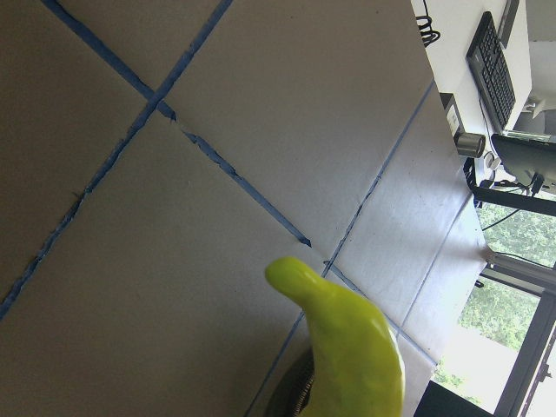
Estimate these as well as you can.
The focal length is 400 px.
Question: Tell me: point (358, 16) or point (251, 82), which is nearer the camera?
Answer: point (251, 82)

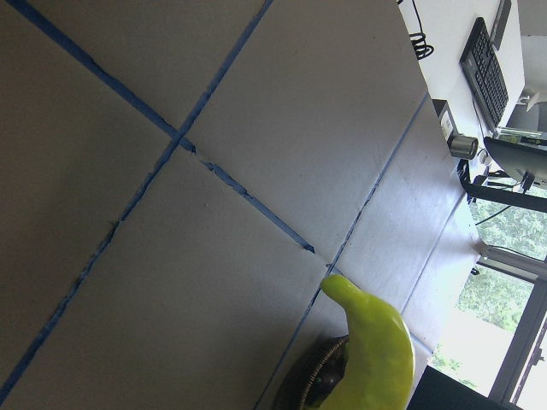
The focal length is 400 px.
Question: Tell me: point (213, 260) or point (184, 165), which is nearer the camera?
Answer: point (184, 165)

